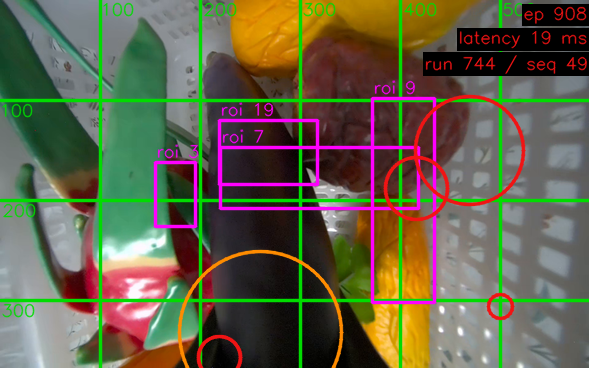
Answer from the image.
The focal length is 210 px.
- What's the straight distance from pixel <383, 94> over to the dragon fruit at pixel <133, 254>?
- 11.0 centimetres
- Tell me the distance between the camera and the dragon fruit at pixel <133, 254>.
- 7.8 centimetres
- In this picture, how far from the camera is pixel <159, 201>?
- 7.6 centimetres
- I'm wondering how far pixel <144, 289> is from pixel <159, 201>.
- 3.9 centimetres
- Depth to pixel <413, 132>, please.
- 7.7 centimetres
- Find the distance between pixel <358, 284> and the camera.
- 10.9 centimetres
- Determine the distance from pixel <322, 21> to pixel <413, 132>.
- 6.2 centimetres
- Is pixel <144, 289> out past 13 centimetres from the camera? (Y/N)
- N
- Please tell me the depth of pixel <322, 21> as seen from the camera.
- 9.4 centimetres
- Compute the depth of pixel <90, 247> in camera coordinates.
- 8.4 centimetres
